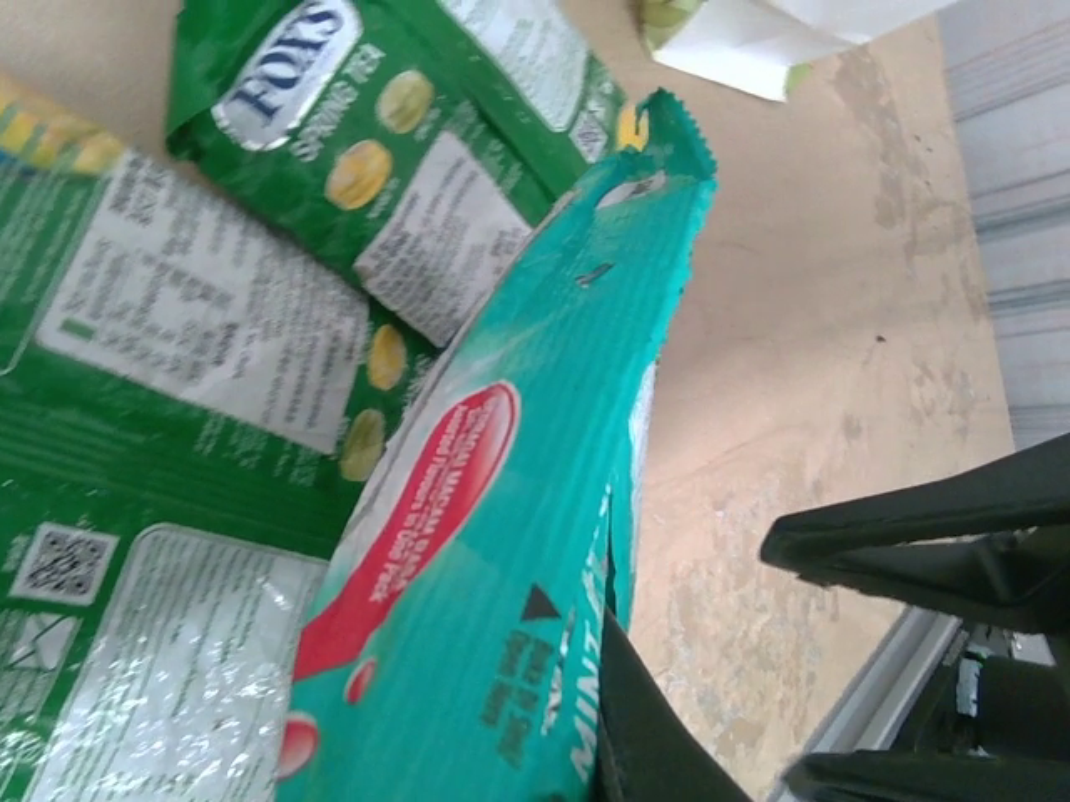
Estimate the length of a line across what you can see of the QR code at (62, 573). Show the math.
Real span: about 1.2 cm
Endpoints: (57, 601), (71, 529)
Span in pixels = sqrt((71 - 57)^2 + (601 - 529)^2) = 73 px
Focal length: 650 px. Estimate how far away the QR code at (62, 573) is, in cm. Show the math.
Distance from the camera = focal length * real span / span in pixels = 650 * 1.2 / 73 = 10.7 cm
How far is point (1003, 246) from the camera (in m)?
0.607
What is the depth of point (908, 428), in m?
0.427
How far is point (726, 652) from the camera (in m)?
0.273
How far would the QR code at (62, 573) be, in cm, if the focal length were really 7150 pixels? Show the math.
Distance from the camera = focal length * real span / span in pixels = 7150 * 1.2 / 73 = 117.5 cm
